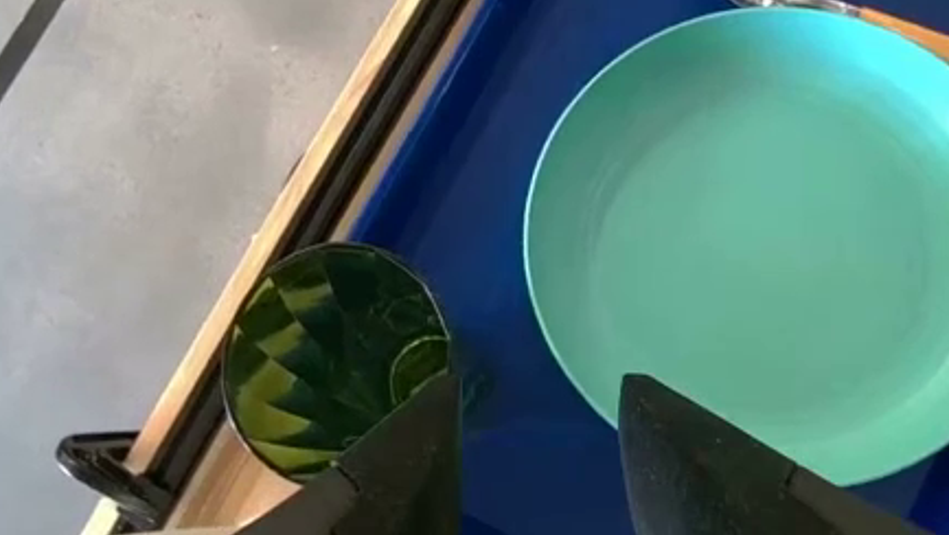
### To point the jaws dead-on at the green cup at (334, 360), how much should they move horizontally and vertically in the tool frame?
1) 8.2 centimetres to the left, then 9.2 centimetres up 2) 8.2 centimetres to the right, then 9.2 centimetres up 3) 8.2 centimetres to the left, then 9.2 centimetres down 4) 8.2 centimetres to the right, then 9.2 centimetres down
3

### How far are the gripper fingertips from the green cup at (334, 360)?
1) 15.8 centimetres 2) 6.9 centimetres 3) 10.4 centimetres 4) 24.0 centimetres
4

